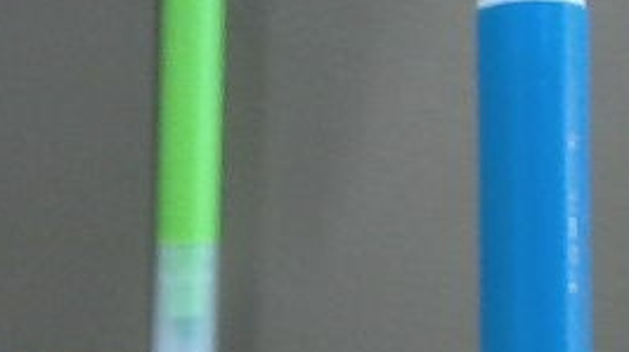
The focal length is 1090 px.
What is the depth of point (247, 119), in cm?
29.9
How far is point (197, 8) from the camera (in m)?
0.286
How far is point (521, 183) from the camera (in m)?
0.141
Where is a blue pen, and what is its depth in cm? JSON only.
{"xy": [533, 17], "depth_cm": 14.1}
